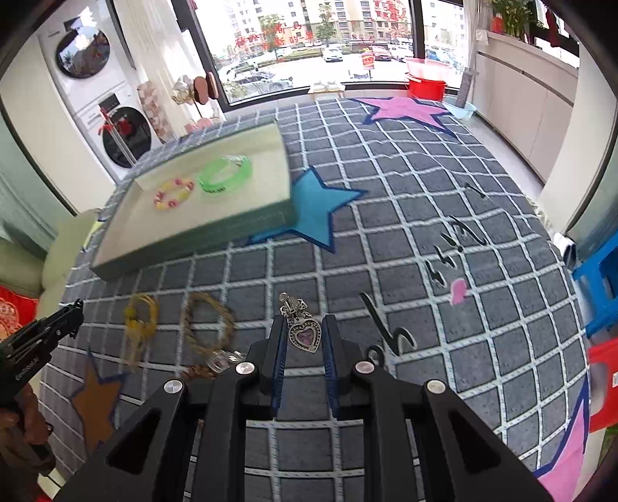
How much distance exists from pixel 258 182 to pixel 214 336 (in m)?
0.19

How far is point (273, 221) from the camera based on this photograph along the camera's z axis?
0.724 ft

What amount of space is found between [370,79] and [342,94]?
0.33m

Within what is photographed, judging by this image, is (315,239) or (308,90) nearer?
(315,239)

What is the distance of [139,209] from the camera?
32.2 centimetres

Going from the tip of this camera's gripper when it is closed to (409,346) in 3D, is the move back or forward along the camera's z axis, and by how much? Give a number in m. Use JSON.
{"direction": "forward", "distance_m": 0.021}

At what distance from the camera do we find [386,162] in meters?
0.26

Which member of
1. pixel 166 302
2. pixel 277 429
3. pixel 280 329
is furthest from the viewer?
pixel 166 302

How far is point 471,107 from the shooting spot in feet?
4.10

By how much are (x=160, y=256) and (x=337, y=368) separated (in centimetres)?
23.9

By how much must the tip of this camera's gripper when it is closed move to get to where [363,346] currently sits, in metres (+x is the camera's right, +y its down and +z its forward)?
(0.042, 0.022, 0.028)

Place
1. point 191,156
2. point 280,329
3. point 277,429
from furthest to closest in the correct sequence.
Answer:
1. point 191,156
2. point 277,429
3. point 280,329

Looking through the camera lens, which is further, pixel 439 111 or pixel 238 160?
pixel 439 111

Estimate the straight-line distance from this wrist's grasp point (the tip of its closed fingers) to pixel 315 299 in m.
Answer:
0.06

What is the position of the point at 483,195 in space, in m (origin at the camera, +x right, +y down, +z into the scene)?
(0.208, -0.078, 0.208)

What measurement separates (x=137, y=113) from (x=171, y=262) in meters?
1.86

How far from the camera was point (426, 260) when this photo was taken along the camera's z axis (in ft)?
0.60

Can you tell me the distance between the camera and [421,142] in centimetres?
28.2

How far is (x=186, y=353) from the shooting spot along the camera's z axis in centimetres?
17.8

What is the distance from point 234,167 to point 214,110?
6.206 feet

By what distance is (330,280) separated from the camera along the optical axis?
19.2 cm

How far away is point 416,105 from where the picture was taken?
14.26 inches

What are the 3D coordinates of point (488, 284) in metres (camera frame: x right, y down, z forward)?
(0.159, 0.018, 0.157)

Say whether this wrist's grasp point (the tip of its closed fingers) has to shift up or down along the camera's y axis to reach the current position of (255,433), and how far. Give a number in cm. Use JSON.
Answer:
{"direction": "down", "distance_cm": 8.4}

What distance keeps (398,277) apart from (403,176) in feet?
0.45

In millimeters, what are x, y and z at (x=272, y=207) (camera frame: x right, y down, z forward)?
(-27, -50, 206)

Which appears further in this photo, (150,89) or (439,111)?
(150,89)
